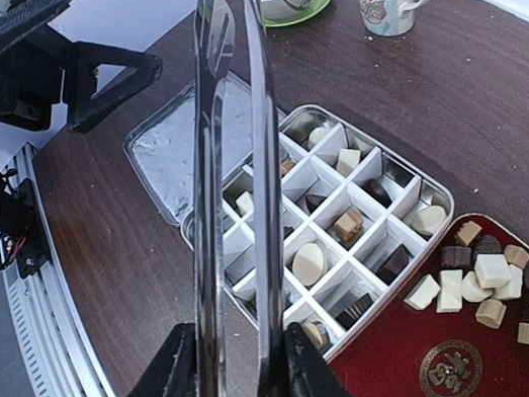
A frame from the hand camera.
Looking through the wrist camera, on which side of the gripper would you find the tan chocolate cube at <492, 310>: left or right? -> right
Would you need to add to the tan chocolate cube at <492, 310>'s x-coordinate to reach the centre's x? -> no
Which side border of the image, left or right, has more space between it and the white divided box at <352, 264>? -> left
